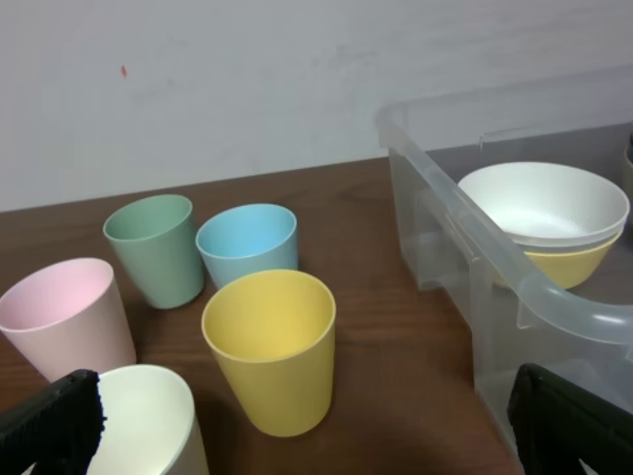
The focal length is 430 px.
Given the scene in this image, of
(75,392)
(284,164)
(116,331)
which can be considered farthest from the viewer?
(284,164)

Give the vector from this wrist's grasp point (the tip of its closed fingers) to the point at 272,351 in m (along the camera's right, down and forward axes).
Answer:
(-0.026, 0.045, 0.200)

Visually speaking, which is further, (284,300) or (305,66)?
(305,66)

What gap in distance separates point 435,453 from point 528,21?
0.499m

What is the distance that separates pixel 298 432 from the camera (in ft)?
0.862

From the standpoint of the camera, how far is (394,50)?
524mm

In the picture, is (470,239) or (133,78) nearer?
(470,239)

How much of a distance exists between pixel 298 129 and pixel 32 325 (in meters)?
0.387

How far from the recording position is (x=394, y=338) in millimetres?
325

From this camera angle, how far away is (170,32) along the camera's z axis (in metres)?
0.497

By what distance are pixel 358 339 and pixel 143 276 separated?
0.185m

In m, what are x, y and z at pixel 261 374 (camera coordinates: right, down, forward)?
(-0.029, 0.071, 0.220)

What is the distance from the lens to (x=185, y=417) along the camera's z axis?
0.201 metres

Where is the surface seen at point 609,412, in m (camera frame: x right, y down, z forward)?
(0.046, 0.028, 0.069)

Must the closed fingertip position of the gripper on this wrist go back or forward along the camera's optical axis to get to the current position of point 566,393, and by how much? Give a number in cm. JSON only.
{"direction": "back", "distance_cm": 1.9}

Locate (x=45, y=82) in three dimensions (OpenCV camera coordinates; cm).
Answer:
(-34.0, -19.4, 51.8)

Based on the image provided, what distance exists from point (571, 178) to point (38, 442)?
394 millimetres

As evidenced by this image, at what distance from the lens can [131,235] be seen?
0.375m

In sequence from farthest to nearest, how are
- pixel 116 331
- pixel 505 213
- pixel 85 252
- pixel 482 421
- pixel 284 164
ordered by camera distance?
pixel 284 164, pixel 85 252, pixel 505 213, pixel 116 331, pixel 482 421

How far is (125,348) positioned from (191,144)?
0.336m

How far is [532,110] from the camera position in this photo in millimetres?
373

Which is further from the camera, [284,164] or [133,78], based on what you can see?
[284,164]

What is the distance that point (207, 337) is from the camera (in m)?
0.227

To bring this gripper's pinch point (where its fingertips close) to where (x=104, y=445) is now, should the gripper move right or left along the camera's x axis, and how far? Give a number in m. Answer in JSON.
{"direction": "left", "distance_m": 0.109}

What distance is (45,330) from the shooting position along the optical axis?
0.831 feet

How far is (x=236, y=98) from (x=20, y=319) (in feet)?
1.191

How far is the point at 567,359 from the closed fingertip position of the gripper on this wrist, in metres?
0.128
